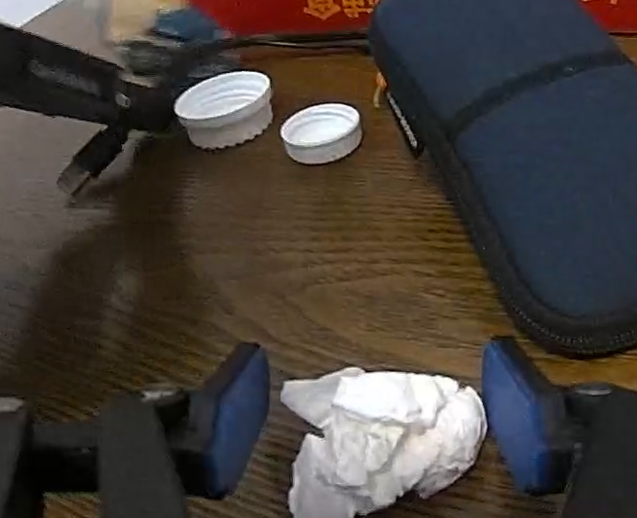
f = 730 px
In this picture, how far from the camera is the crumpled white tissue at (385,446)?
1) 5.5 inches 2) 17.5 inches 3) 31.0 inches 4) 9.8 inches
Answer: 1
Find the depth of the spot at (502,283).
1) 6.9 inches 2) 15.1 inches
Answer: 1
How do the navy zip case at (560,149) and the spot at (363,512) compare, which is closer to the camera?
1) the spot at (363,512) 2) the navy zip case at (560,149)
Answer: 1
